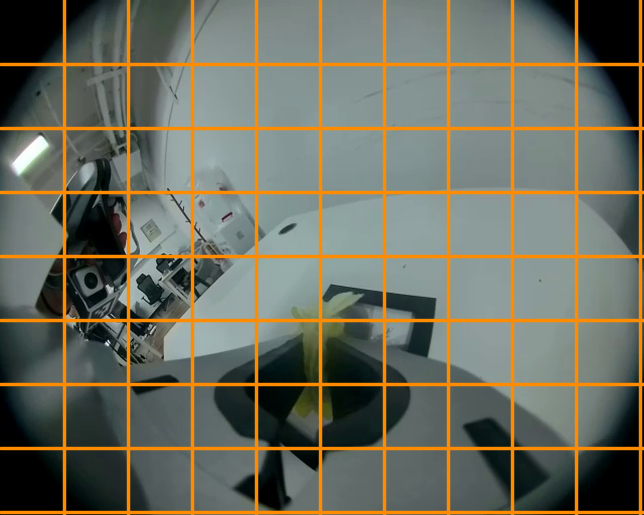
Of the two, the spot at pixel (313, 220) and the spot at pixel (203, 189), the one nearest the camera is the spot at pixel (313, 220).
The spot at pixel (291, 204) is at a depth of 88.5 cm.
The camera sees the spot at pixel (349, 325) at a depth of 13.5 cm.
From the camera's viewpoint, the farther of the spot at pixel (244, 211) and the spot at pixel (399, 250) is the spot at pixel (244, 211).
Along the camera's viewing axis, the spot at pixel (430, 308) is 11.2 cm out.
